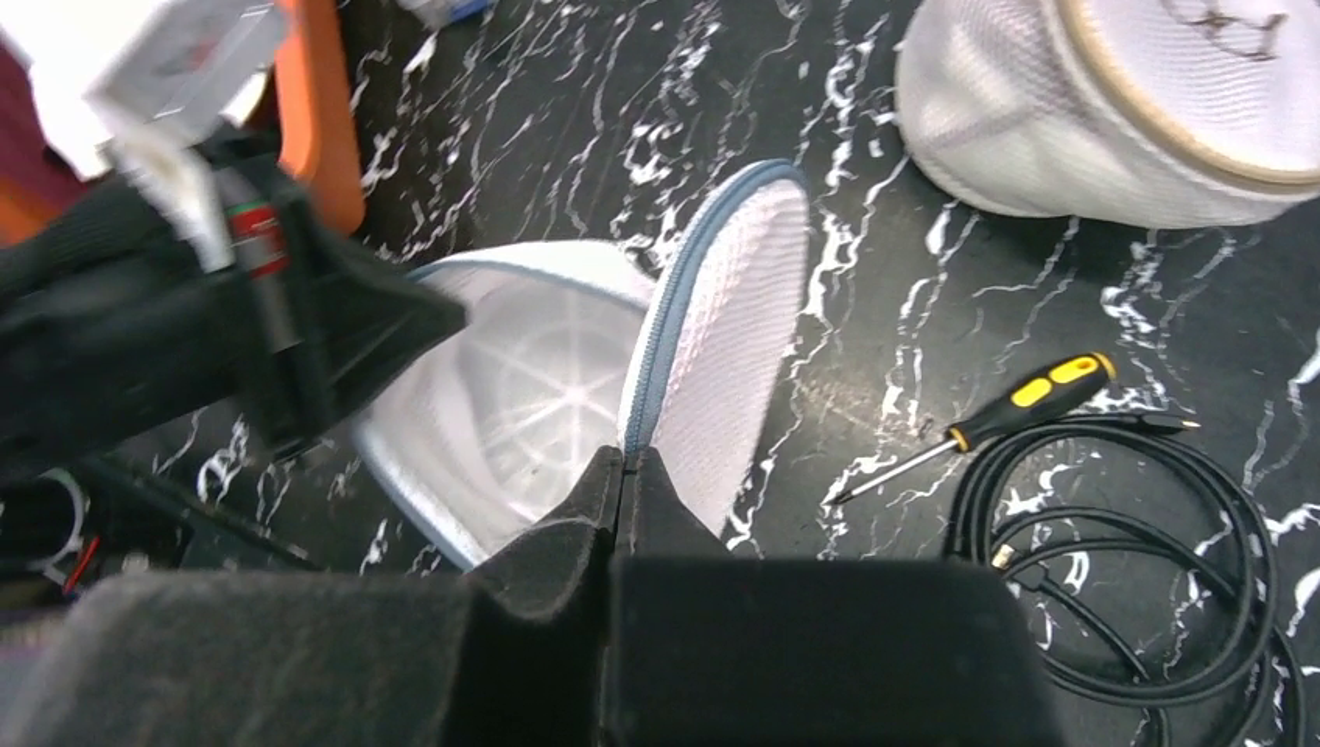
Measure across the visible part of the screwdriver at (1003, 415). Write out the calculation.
Physical size ≈ 16.1 cm
Endpoints: (828, 503), (1110, 362)
Size in pixels = √((1110 - 828)² + (503 - 362)²) = 315 px
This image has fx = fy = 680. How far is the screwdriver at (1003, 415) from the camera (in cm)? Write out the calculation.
Depth = focal length × physical size / size in pixels = 680 × 16.1 / 315 = 34.8 cm
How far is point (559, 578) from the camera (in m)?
0.08
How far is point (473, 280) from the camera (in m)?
0.28
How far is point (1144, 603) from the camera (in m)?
0.34
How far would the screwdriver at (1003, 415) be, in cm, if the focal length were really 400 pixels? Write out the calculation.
Depth = focal length × physical size / size in pixels = 400 × 16.1 / 315 = 20.4 cm
